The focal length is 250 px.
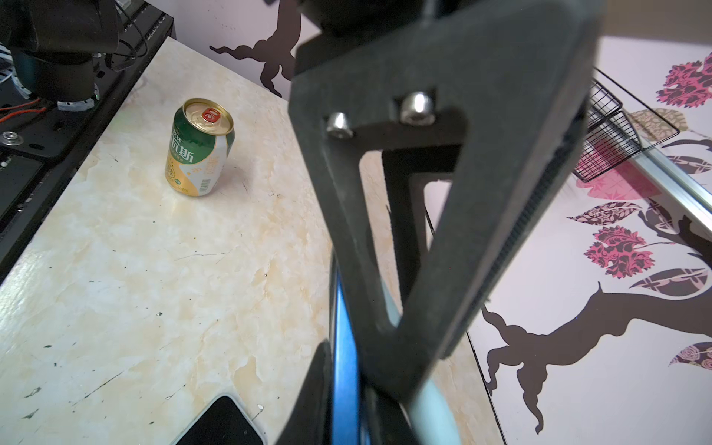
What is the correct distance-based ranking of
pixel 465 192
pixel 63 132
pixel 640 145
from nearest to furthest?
pixel 465 192, pixel 63 132, pixel 640 145

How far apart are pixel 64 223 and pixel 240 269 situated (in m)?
0.180

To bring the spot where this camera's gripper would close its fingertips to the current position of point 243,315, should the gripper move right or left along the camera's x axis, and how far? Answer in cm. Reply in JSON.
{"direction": "left", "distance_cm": 12.6}

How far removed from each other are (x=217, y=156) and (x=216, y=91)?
0.260 metres

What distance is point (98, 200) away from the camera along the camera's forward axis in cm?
28.4

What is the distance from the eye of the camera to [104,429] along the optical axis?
0.206 meters

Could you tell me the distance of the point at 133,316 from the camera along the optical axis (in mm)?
252

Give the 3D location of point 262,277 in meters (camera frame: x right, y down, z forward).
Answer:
(-0.117, 0.088, 0.351)

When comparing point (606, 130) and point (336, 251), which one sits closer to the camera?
point (336, 251)

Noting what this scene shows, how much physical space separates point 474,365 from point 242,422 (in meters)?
0.476

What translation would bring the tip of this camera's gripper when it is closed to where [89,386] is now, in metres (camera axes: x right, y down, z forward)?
(-0.218, 0.090, 0.119)

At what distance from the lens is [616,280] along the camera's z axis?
0.441m

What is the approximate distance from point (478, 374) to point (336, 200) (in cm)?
62.1

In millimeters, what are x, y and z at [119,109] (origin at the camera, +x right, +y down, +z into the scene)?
(-322, -136, 355)

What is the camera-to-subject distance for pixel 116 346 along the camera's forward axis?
0.235 m

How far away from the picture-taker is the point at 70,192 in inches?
10.74

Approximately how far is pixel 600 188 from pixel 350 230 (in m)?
0.648

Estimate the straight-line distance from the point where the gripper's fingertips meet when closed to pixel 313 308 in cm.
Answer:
29.6

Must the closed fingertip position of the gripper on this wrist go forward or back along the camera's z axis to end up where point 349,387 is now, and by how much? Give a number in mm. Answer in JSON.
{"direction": "back", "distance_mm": 28}

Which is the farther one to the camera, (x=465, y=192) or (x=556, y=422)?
(x=556, y=422)

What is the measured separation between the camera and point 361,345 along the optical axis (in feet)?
0.229

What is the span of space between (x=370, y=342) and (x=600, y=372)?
611 millimetres

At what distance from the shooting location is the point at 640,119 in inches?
17.83

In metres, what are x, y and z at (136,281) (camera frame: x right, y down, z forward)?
(-0.224, 0.071, 0.267)

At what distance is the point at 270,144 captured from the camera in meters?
0.504

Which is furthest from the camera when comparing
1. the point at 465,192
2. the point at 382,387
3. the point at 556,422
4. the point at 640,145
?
the point at 556,422
